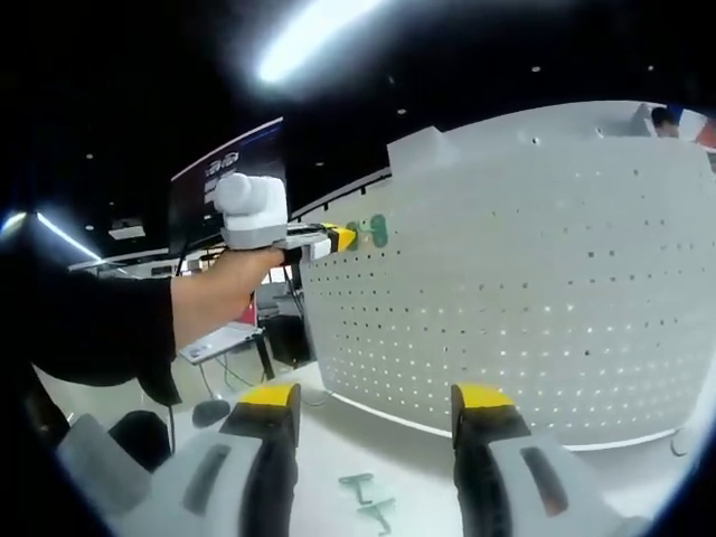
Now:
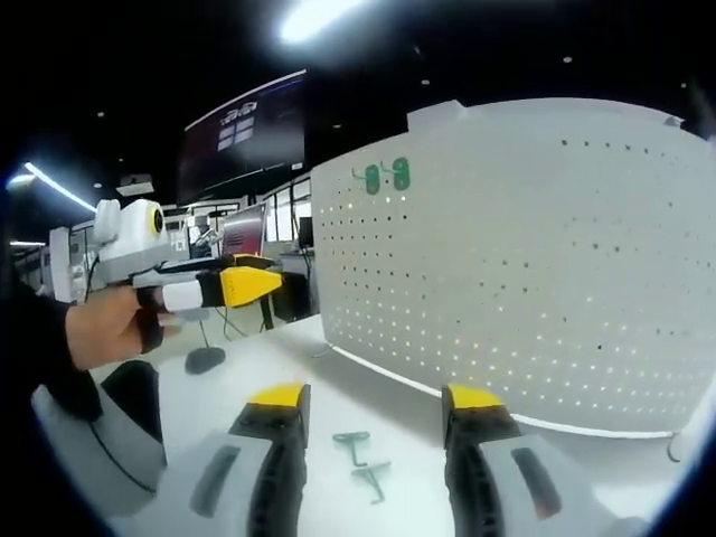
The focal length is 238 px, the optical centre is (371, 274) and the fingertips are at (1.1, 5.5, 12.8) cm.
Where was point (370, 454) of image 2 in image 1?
[376, 493]
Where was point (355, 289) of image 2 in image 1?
[354, 328]
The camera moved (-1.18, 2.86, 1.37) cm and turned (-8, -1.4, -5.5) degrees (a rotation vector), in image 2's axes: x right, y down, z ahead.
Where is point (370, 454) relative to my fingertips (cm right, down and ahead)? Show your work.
Same point in image 1: (376, 493)
Lens distortion: too large to triangulate
Depth by eye ≈ 21.3 cm
Right of the camera ≈ -0.1 cm
Down from the camera ≈ 20.5 cm
Offset = (right, down, depth) - fingertips = (-0.1, 20.5, 21.3) - (1.1, 5.5, 12.8) = (-1.2, 15.0, 8.5) cm
If I closed now, would that point be between the fingertips? no
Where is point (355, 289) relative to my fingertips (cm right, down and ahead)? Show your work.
Same point in image 1: (354, 328)
Lens distortion: too large to triangulate
Depth by eye ≈ 39.2 cm
Right of the camera ≈ -2.8 cm
Down from the camera ≈ 2.5 cm
Offset = (right, down, depth) - fingertips = (-2.8, 2.5, 39.2) - (1.1, 5.5, 12.8) = (-3.9, -3.0, 26.4) cm
If I closed now, would that point be between the fingertips? no
